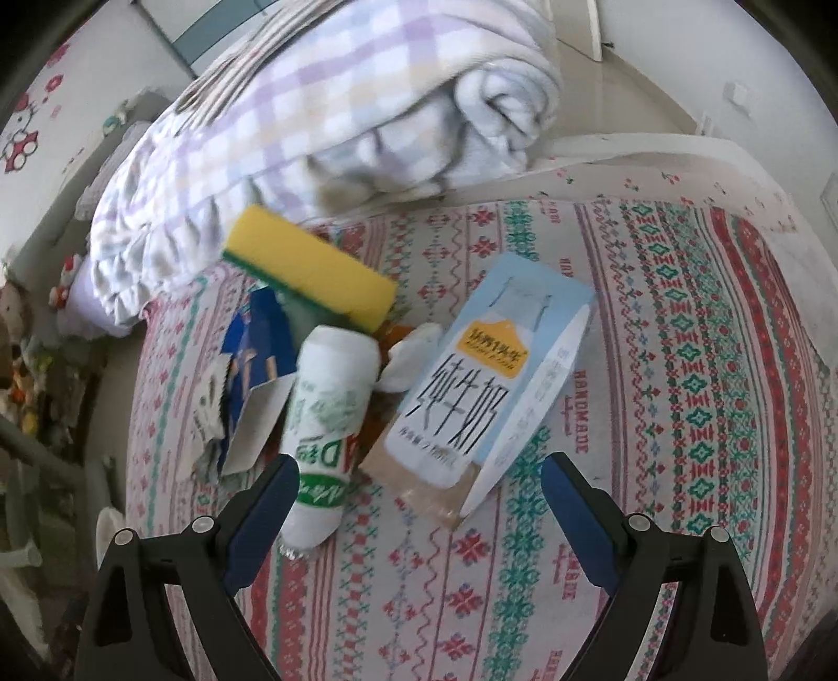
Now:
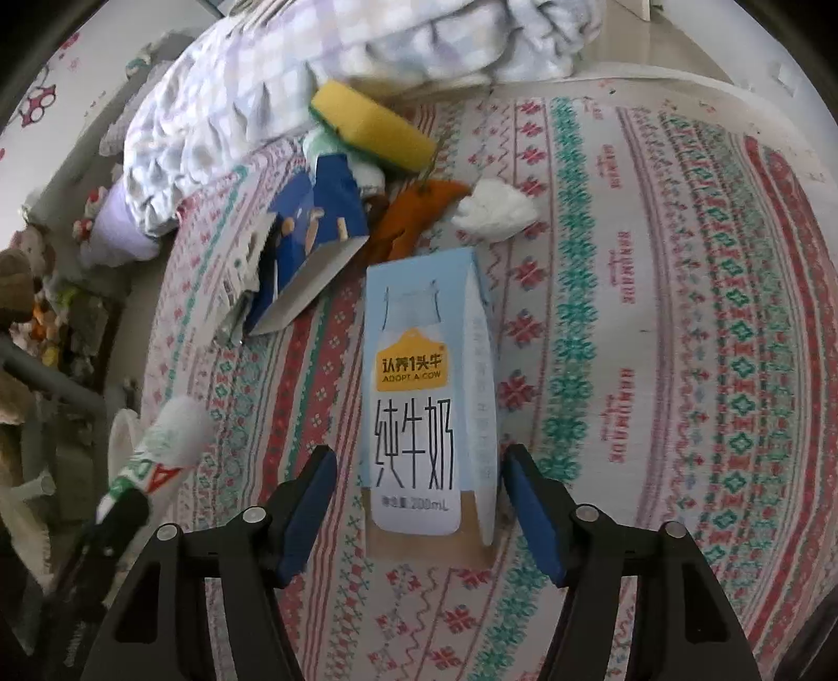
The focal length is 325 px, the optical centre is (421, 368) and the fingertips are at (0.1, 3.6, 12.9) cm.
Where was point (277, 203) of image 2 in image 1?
[230, 335]
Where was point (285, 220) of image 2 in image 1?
[233, 362]
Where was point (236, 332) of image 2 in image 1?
[212, 472]
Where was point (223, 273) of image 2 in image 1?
[192, 404]
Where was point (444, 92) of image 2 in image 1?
[394, 205]
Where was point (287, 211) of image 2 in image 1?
[234, 351]
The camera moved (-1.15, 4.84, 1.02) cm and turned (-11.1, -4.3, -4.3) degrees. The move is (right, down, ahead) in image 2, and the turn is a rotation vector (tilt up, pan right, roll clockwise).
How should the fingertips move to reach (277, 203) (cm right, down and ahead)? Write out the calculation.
Same point in image 1: (230, 335)
Lens distortion: too large to triangulate
Depth by eye ~ 16.7 cm
Right of the camera ~ -8.9 cm
Down from the camera ~ -10.2 cm
From the fingertips = (right, down, depth) - fingertips = (-8.9, -10.2, 16.7) - (0.1, 3.6, 12.9) = (-9.0, -13.8, 3.8) cm
Between the fingers? no
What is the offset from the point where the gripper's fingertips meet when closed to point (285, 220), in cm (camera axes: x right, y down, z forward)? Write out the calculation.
Same point in image 1: (233, 362)
Lens distortion: too large to triangulate
Depth by eye ~ 16.1 cm
Right of the camera ~ -7.9 cm
Down from the camera ~ -8.6 cm
From the fingertips = (right, down, depth) - fingertips = (-7.9, -8.6, 16.1) - (0.1, 3.6, 12.9) = (-8.0, -12.2, 3.2) cm
Between the fingers? no
